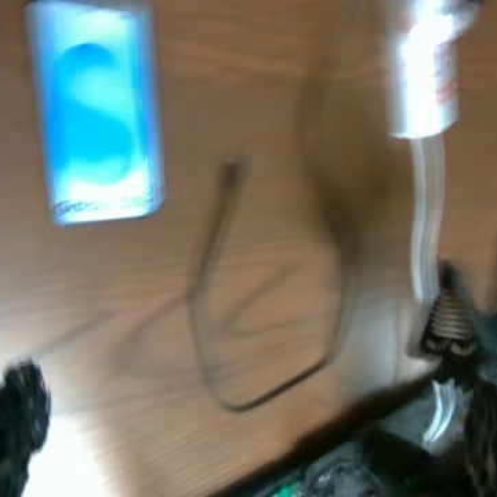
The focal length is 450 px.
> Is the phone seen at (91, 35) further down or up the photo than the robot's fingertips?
up
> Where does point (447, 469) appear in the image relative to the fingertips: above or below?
below
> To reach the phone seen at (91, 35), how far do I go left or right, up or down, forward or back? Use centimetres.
left by 11.9, then up by 6.9, then forward by 28.8
